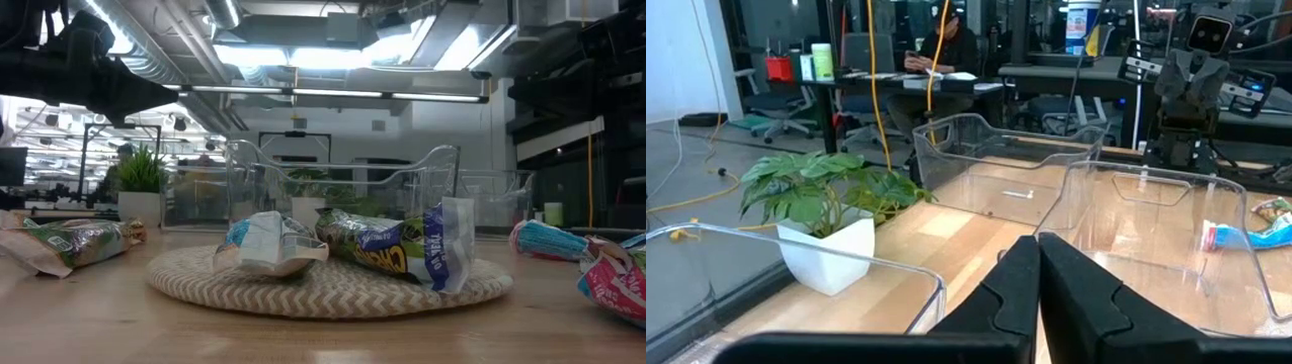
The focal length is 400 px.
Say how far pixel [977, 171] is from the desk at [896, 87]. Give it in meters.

Measured point to point, pixel [977, 171] and the desk at [896, 87] are 1.95 meters apart.

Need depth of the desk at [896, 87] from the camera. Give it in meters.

In camera coordinates, the desk at [896, 87] has a depth of 2.38 meters.

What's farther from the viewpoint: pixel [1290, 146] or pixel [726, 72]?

Comparing pixel [1290, 146] with pixel [726, 72], the object at greater depth is pixel [726, 72].

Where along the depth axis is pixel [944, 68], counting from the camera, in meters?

Along the camera's viewing axis, pixel [944, 68] is 2.73 meters out.

